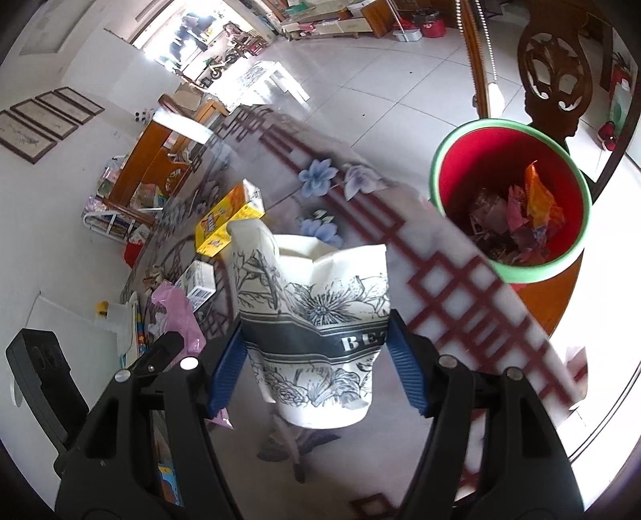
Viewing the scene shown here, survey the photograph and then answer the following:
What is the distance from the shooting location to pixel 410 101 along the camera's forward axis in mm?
1199

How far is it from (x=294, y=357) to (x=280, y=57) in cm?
380.6

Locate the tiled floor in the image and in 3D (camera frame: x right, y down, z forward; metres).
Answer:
(380, 68), at (0.468, -1.377, 1.444)

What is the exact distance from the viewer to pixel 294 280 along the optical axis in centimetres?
10.8

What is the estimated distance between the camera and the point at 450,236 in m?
0.202

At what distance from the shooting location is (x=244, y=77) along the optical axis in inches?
69.55

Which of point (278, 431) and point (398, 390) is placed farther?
point (278, 431)

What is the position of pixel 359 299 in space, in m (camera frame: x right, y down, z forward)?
(0.018, 0.022, 0.108)

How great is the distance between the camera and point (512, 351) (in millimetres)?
136

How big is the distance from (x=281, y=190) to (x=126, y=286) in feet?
2.678

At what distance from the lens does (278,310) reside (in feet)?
0.270

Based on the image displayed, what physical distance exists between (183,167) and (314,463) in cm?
81.9

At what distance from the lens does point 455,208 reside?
38.7cm

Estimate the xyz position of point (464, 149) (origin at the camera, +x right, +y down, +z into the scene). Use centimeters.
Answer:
(22.4, -15.6, 30.7)

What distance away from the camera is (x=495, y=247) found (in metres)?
0.355

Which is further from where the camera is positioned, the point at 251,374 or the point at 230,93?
the point at 230,93

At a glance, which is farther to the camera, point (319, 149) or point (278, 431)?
point (319, 149)

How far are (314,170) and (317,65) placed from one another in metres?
2.408
